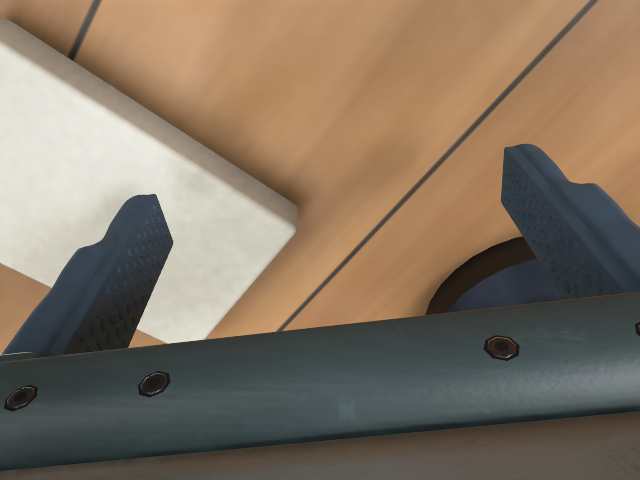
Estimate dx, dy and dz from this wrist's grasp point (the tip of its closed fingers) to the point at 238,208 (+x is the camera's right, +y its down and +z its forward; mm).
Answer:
(-35, 2, 32)

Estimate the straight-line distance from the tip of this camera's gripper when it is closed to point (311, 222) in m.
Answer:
0.062

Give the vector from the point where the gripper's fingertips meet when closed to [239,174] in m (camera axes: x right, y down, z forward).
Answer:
(-0.036, -0.013, 0.040)

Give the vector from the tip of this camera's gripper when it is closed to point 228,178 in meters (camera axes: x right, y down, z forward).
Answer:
(-0.039, -0.010, 0.032)

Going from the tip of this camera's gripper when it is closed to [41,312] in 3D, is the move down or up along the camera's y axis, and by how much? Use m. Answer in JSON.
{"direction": "down", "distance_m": 0.031}

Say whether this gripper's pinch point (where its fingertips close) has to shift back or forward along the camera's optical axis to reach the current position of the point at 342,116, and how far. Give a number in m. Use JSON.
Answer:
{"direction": "forward", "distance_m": 0.035}

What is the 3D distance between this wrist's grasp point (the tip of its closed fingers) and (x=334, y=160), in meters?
0.049

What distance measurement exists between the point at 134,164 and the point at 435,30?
12.1 cm

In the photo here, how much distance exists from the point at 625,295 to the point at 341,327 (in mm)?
43

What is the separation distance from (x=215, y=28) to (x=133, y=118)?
0.145 feet

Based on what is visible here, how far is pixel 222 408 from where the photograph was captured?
0.068m

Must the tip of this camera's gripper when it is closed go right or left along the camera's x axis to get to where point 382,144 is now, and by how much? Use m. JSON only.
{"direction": "right", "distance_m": 0.023}

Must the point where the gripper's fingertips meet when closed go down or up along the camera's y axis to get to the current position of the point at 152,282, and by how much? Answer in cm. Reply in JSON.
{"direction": "down", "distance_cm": 2.7}

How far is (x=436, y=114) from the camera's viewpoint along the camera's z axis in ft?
0.648

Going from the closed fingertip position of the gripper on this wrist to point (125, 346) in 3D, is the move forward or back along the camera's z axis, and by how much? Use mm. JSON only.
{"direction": "back", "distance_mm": 36}

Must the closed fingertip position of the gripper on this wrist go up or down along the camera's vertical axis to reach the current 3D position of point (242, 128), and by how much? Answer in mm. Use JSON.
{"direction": "up", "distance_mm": 31}

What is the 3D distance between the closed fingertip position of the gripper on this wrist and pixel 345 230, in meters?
0.065

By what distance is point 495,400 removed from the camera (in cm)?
6.3

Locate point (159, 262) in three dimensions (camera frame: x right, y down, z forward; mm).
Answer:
(-51, 7, 157)

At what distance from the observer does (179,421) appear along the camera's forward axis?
0.220 feet
